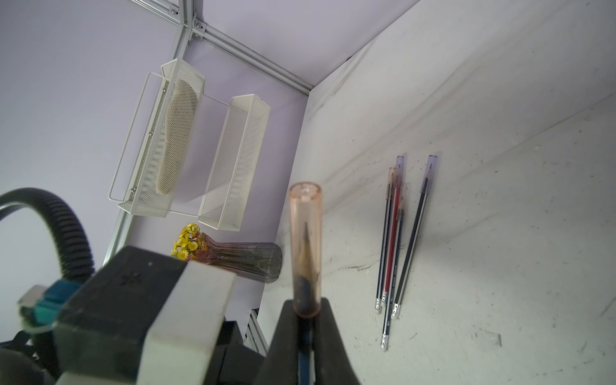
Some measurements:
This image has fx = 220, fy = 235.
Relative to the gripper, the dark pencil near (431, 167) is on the right.
